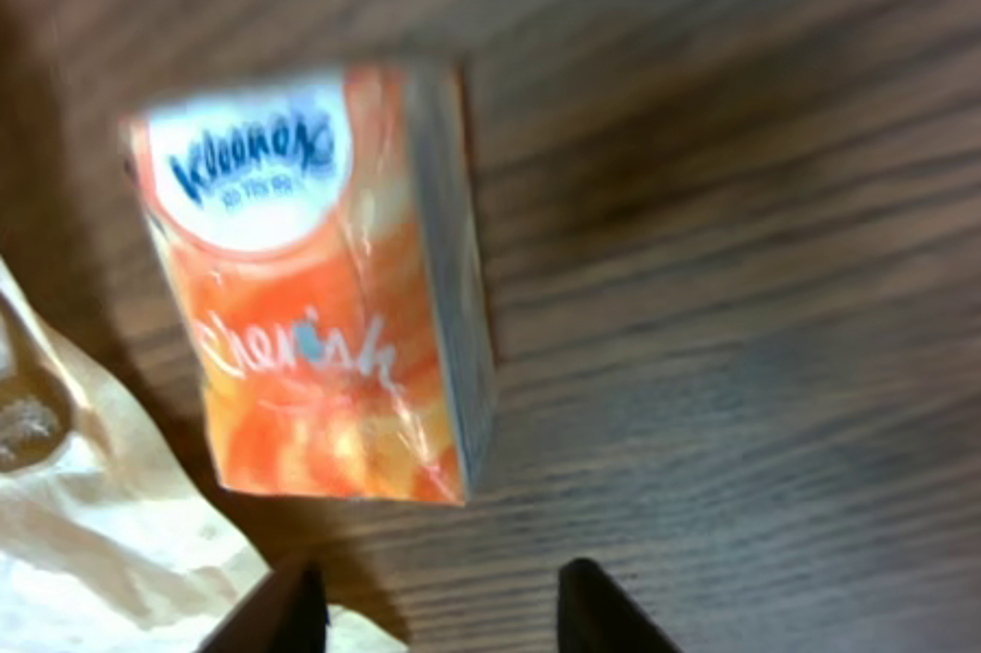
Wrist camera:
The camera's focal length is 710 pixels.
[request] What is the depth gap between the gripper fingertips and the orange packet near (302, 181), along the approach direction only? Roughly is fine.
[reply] Approximately 0.03 m.
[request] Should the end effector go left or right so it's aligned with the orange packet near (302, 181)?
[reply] Left, as far as I can tell.
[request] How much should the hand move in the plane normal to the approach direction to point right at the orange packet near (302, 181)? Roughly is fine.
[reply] It's 0.02 m to the left and 0.05 m up.
